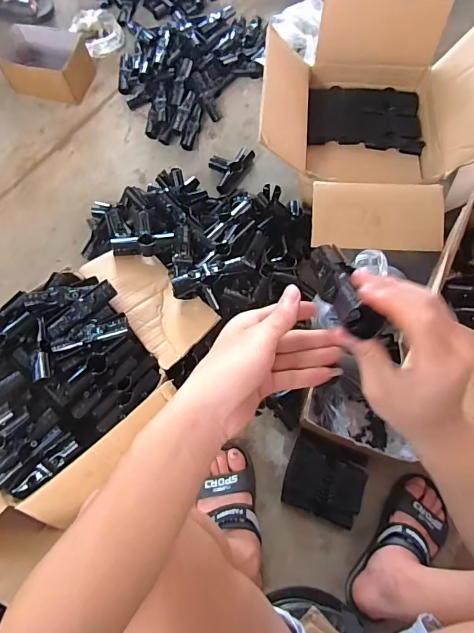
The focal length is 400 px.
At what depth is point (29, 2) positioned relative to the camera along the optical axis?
1.168 m

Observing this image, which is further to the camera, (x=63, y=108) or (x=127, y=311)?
(x=63, y=108)

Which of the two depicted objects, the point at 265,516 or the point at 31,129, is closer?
the point at 265,516

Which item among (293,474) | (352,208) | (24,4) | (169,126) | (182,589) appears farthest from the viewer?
(24,4)

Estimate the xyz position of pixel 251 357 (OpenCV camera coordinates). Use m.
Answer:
(0.011, 0.031, 0.302)

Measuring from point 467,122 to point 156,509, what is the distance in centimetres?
89.1

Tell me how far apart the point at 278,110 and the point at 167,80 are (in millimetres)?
400

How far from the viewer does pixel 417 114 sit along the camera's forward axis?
1002 millimetres

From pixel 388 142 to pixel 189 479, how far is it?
3.137ft

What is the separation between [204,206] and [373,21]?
55.5 centimetres

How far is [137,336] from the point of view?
2.349 feet

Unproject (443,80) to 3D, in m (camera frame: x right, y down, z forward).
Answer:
(0.460, -0.525, 0.893)

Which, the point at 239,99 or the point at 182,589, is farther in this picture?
the point at 239,99

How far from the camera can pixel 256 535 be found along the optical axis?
67.7 centimetres

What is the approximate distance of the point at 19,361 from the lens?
26.72 inches

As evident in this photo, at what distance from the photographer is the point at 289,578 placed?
70.7 centimetres

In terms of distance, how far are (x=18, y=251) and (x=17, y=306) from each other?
0.284m

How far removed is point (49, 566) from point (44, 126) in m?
1.086

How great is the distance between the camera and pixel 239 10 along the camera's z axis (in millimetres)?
1223

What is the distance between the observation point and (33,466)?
0.637 meters

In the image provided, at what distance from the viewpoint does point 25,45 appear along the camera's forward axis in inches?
42.38

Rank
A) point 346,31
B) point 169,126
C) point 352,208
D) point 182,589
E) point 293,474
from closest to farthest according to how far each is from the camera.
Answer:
1. point 182,589
2. point 293,474
3. point 352,208
4. point 346,31
5. point 169,126

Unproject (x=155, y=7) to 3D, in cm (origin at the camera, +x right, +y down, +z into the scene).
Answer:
(-24.2, -91.7, 119.3)
